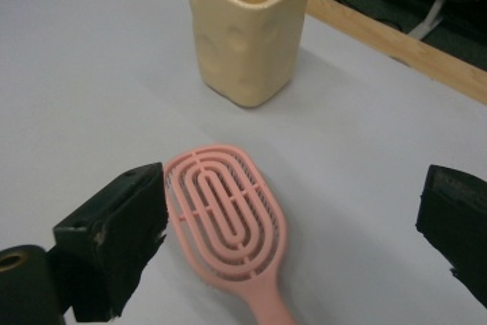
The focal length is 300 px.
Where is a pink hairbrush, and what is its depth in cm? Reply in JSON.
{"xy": [227, 217], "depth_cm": 20.8}
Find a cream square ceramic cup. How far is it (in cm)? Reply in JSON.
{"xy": [246, 30], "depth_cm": 22.4}
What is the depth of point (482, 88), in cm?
37.0
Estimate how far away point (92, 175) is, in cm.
25.2
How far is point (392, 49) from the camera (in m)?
0.404
